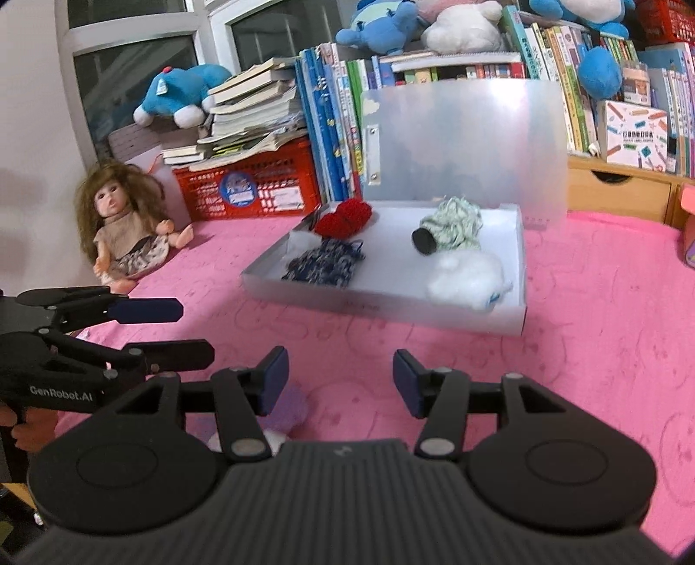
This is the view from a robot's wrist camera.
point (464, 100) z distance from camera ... 40cm
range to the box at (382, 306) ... 29cm
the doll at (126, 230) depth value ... 51cm
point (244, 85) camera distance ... 49cm
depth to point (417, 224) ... 45cm
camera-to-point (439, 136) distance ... 44cm
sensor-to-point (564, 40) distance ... 31cm
